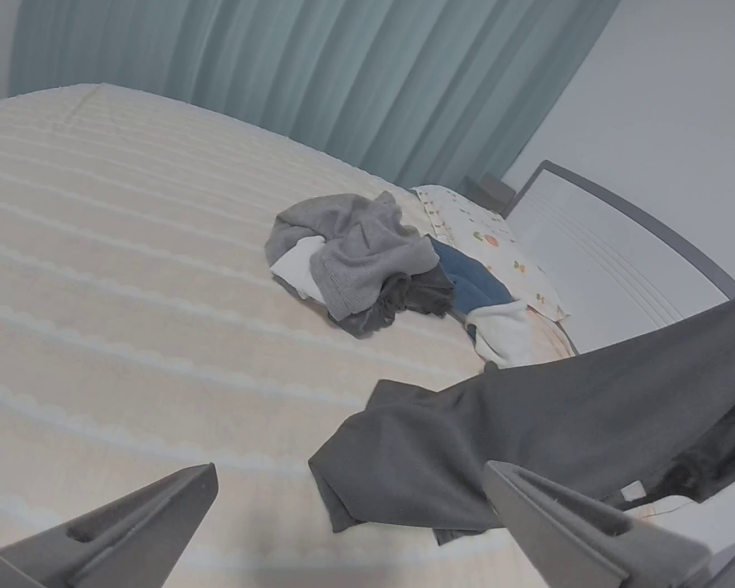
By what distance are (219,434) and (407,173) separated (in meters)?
1.594

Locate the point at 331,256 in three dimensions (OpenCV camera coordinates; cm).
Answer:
(-4.4, -4.6, 35.0)

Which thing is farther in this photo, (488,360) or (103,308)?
(488,360)

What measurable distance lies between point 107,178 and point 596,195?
1.322 meters

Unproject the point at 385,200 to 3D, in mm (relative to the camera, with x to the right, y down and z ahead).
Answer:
(27, -136, 415)

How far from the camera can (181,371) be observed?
225mm

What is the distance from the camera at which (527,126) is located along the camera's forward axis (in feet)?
4.471

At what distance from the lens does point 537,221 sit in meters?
1.087

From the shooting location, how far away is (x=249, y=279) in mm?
360

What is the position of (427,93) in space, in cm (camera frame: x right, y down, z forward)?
(30.2, -98.9, 128.2)

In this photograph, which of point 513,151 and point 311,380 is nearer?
point 311,380

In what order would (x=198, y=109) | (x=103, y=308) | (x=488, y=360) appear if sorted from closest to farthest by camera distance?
(x=103, y=308) < (x=488, y=360) < (x=198, y=109)

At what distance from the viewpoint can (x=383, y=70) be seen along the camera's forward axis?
3.997 ft

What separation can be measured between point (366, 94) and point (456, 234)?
0.957 meters

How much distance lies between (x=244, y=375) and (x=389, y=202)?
303 millimetres

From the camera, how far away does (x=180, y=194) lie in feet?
1.418

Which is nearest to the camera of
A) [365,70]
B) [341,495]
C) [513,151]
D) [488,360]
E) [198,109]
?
[341,495]

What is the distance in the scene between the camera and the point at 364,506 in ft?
0.607

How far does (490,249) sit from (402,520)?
734 millimetres

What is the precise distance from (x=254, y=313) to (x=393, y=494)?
0.789 ft

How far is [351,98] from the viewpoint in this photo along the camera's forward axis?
129.4cm

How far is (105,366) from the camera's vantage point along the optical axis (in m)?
0.187

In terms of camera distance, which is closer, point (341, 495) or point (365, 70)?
point (341, 495)
